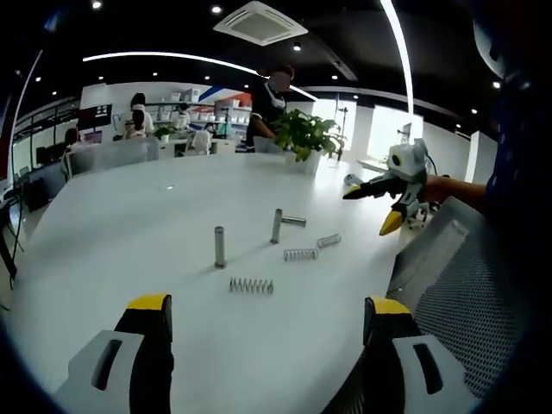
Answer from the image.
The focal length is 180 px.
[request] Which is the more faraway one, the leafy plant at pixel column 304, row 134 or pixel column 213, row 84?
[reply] pixel column 213, row 84
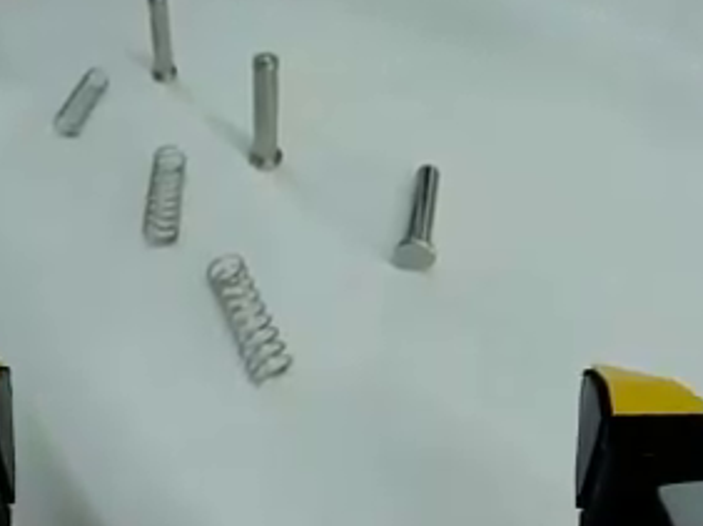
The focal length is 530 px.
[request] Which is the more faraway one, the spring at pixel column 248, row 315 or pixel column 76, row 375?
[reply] spring at pixel column 248, row 315
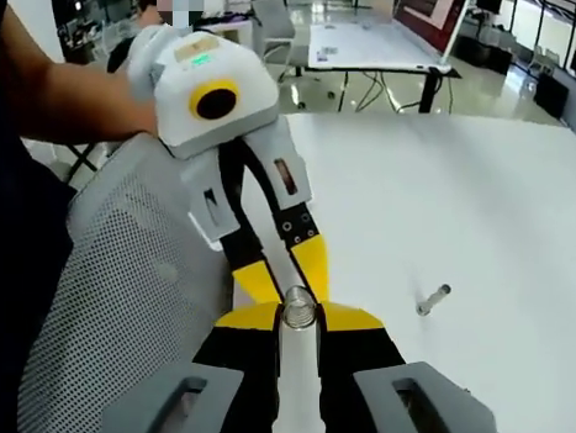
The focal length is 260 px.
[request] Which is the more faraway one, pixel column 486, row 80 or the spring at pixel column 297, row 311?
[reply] pixel column 486, row 80
